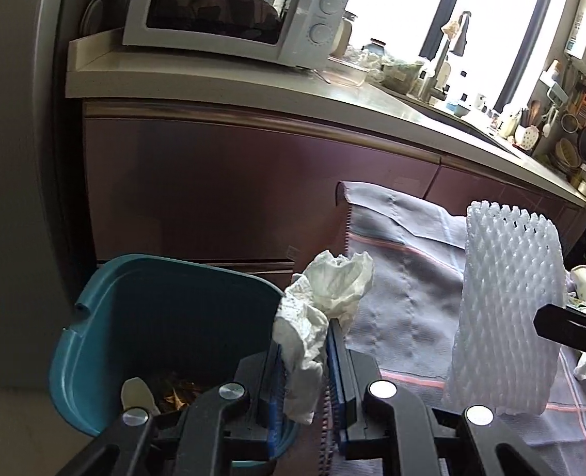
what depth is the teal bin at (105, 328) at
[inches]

~10.3 inches

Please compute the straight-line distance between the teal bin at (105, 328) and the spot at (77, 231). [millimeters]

~357 millimeters

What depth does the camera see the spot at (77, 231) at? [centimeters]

~51.2 centimeters

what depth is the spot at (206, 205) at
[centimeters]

~55.7 centimeters

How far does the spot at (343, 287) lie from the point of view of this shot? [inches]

~4.9 inches

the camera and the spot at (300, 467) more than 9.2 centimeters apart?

yep

